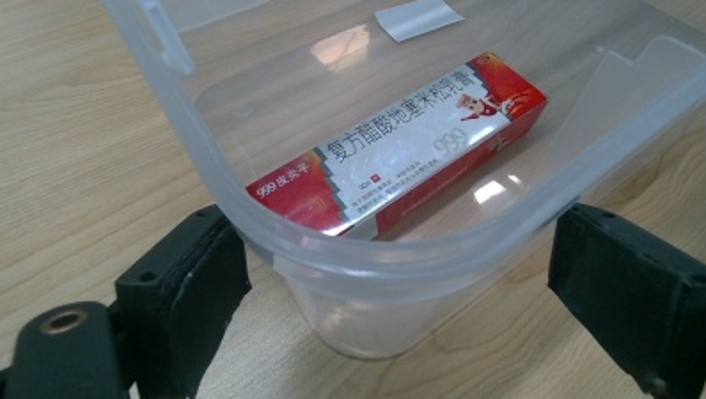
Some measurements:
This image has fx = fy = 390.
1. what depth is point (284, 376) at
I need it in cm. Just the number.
14.4
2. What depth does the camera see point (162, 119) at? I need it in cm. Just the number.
21.1
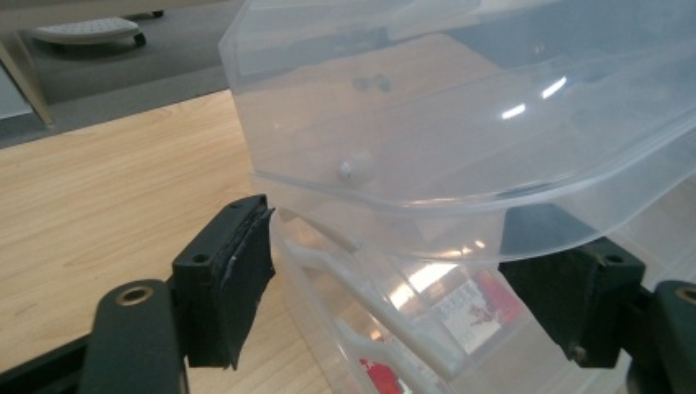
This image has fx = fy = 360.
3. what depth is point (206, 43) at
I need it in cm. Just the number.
170.1
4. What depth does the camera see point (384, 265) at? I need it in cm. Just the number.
31.6
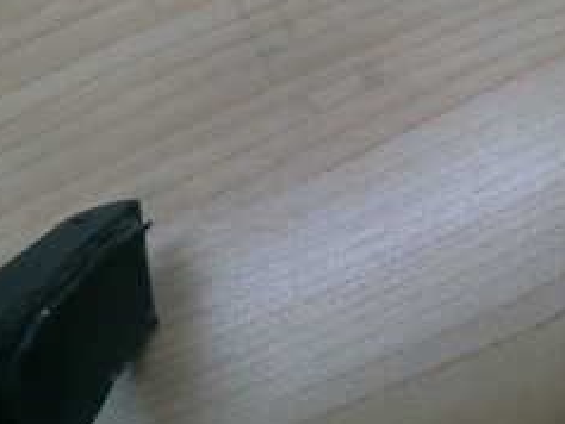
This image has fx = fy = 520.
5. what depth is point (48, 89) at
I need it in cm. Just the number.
12.7
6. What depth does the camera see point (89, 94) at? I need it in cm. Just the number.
12.6
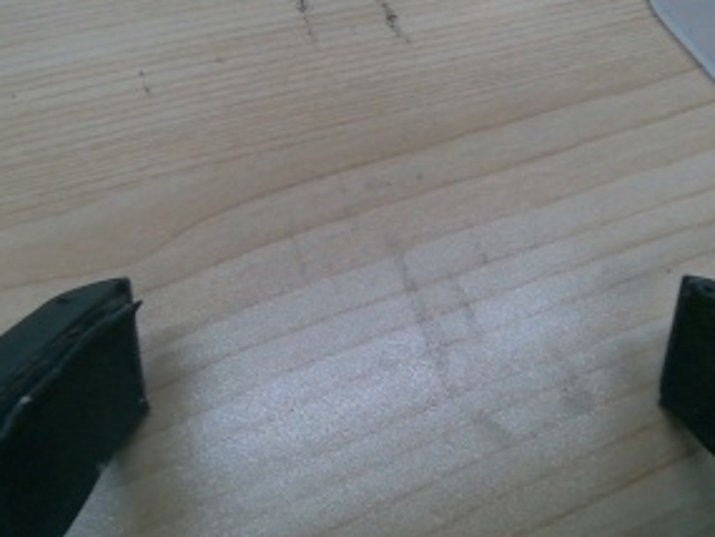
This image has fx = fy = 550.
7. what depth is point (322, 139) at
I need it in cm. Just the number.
12.3
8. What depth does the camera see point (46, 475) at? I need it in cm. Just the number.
6.3
